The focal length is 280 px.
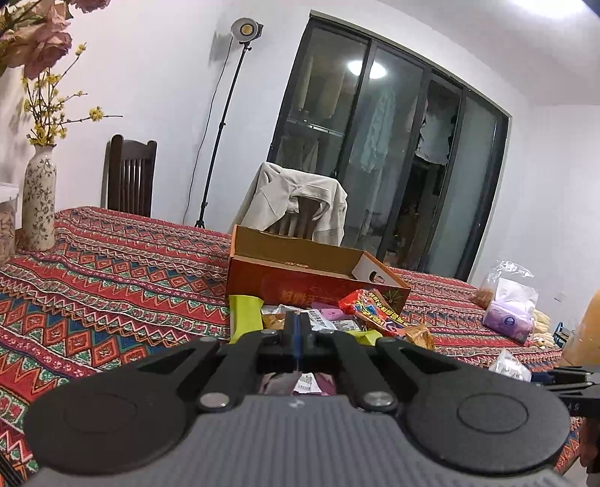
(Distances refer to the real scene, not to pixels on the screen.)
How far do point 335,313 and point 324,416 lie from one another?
385 millimetres

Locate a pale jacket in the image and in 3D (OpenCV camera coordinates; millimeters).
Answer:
[293, 202], at (-23, -244, 1430)

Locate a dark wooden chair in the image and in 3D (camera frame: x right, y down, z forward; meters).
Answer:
[129, 176], at (-0.636, -0.279, 0.899)

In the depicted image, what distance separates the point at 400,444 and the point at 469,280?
3.154 meters

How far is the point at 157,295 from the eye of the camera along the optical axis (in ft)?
1.218

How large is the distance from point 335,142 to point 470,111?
4.835ft

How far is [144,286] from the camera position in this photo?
0.378m

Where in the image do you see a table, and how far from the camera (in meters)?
(112, 270), 0.390 meters

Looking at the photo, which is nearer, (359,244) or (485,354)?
(485,354)

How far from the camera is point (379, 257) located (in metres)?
2.411

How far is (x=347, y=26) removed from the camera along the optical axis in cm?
171.7

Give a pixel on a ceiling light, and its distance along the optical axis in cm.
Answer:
(377, 70), 201.2 cm

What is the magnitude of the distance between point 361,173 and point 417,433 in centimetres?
269.2

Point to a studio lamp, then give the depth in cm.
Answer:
[245,27], 139.6 cm

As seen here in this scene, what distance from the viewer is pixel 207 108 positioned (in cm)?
159.6

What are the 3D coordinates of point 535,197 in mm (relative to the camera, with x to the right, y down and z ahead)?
(2644, -581, 2235)

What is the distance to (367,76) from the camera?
1.955 metres

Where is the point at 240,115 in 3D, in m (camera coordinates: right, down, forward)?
(-0.393, -0.935, 1.766)

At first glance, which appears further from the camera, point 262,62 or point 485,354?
point 262,62

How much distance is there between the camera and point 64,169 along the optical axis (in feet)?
1.692

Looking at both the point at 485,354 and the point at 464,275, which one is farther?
the point at 464,275

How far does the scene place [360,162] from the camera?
2.528 meters
